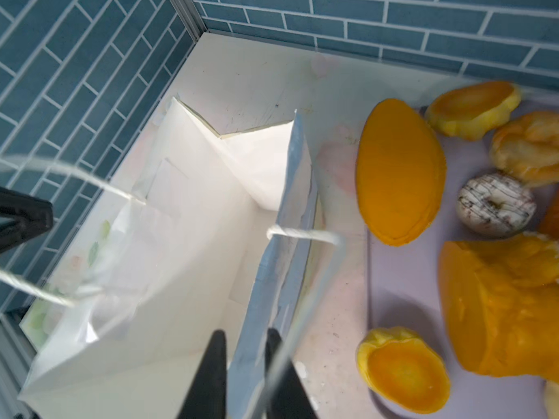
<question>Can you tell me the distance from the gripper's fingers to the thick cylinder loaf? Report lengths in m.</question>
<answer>0.268</answer>
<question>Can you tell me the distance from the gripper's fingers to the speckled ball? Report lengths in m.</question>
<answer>0.371</answer>
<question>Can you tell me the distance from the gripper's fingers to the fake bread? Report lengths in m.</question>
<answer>0.311</answer>
